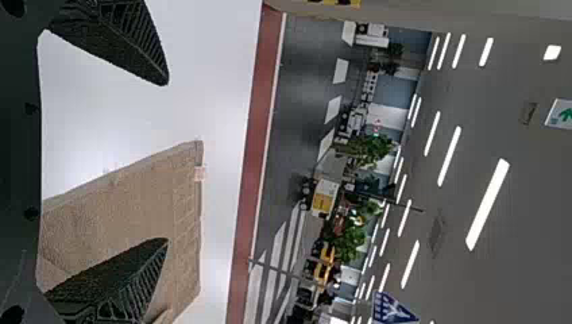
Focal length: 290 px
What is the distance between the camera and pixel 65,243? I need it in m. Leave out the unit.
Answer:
0.281
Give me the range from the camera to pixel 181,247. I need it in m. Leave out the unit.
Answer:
0.487
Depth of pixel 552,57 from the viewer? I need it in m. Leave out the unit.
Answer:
3.075
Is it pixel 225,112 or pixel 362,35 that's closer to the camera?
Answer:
pixel 225,112
